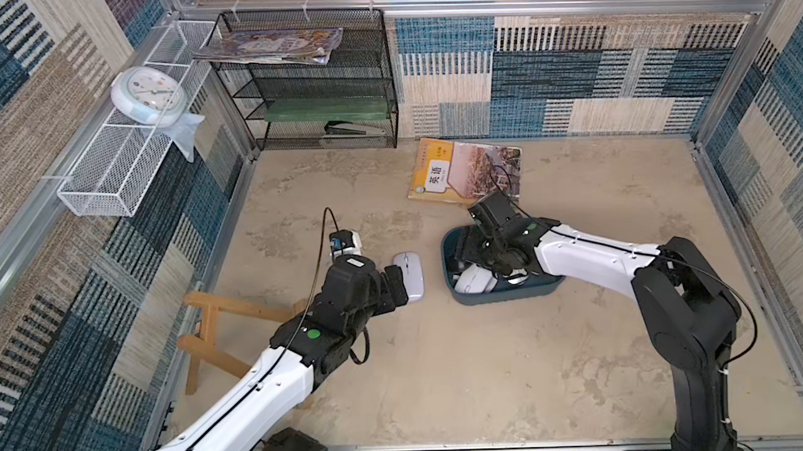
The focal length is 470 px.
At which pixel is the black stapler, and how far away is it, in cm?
(333, 127), 111.4 cm
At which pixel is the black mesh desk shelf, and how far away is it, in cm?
(293, 78), 110.7 cm
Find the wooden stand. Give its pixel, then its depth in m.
(204, 344), 0.685 m
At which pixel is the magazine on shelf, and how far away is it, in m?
(313, 45), 0.887 m
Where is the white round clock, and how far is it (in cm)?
(143, 95), 76.1 cm
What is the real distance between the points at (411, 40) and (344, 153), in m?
0.349
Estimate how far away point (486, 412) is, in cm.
82.5
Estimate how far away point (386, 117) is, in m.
1.020
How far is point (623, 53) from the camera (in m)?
1.080
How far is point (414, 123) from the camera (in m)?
1.213
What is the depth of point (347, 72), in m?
1.114
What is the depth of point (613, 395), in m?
0.836
